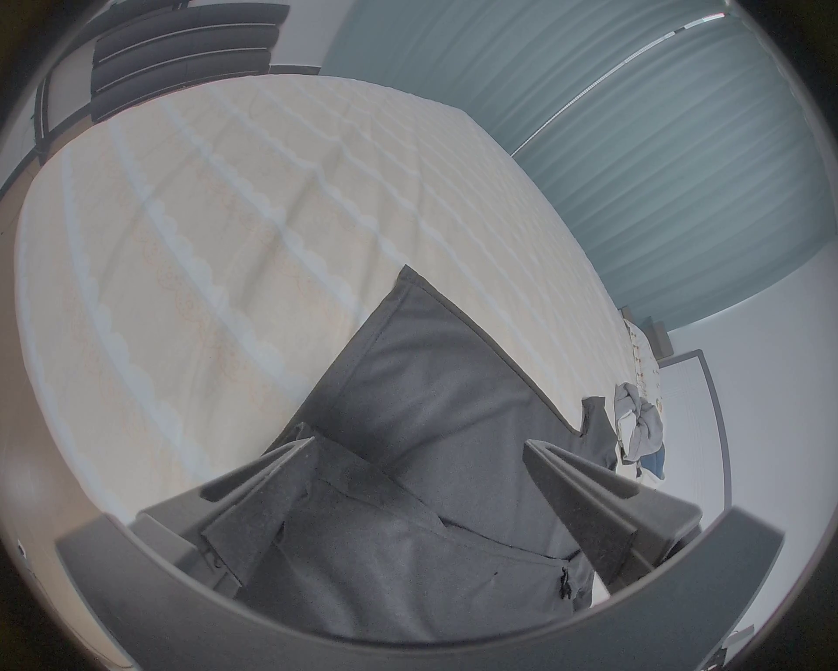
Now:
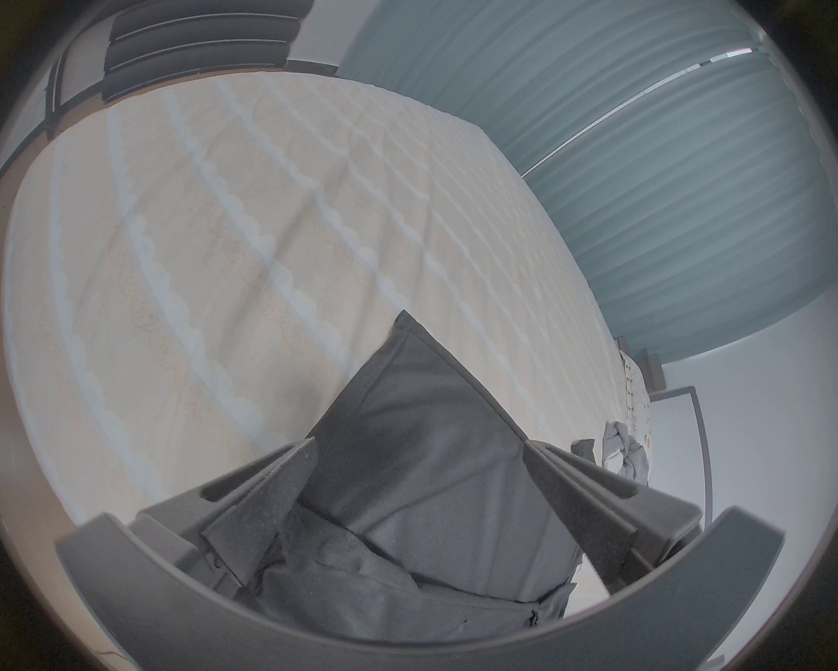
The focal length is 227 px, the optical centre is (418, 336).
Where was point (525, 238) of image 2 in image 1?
[517, 209]
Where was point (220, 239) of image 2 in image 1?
[236, 212]
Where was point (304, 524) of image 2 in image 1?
[326, 460]
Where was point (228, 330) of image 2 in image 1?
[249, 284]
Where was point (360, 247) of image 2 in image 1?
[361, 215]
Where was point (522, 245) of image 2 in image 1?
[514, 215]
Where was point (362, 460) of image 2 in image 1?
[379, 396]
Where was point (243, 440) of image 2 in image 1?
[265, 379]
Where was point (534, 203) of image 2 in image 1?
[523, 178]
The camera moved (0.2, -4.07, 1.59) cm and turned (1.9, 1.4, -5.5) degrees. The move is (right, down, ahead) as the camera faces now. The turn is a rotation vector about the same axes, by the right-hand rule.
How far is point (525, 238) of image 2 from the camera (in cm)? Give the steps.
Same point in image 1: (517, 209)
Lens distortion: too large to triangulate
Depth ≈ 52.8 cm
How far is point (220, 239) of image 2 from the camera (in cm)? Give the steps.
Same point in image 1: (236, 212)
Lens distortion: too large to triangulate
Depth ≈ 12.7 cm
